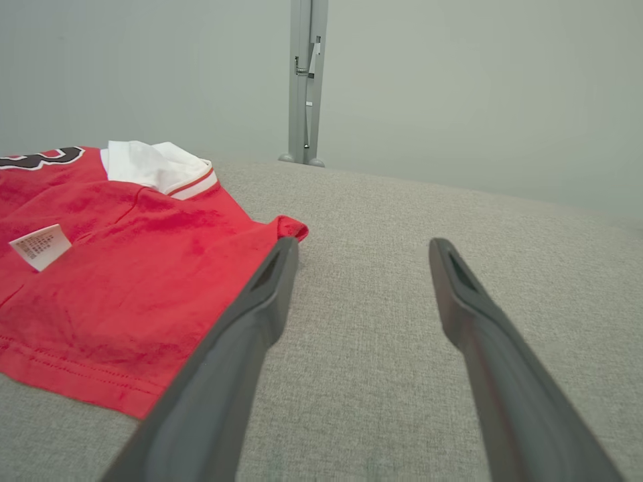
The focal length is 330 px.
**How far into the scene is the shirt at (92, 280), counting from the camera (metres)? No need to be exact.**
0.21

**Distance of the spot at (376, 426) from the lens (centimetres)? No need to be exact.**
17

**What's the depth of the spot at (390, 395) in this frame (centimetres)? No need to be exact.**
18

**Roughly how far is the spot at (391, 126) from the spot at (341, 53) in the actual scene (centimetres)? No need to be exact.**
17

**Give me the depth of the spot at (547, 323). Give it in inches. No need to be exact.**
9

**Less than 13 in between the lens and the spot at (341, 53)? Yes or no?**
no

